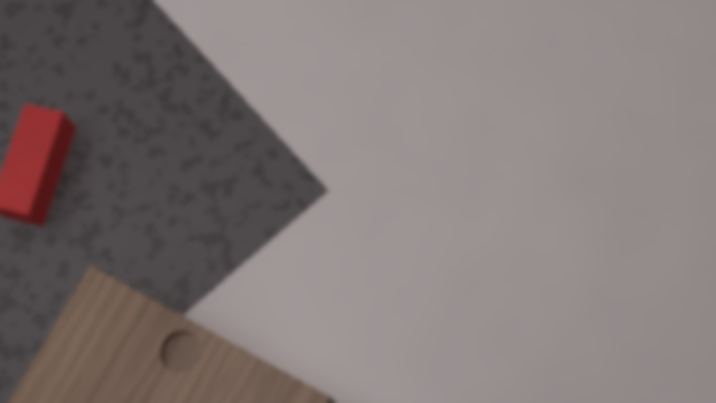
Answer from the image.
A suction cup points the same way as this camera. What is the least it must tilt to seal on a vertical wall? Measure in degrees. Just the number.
70
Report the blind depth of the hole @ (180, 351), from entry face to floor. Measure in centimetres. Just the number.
0.7
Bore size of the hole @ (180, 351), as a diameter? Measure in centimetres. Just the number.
2.1
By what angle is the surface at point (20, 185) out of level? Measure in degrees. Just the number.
1
